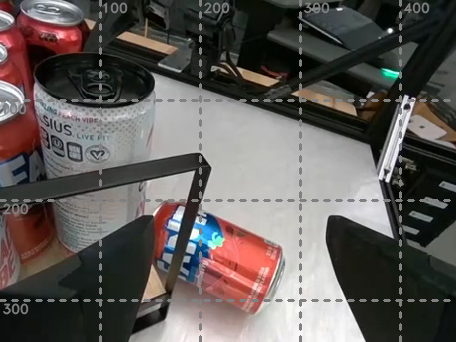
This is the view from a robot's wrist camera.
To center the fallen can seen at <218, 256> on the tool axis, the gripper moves 0.005 meters left and 0.094 meters down.
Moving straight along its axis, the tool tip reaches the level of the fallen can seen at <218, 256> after 0.119 meters.
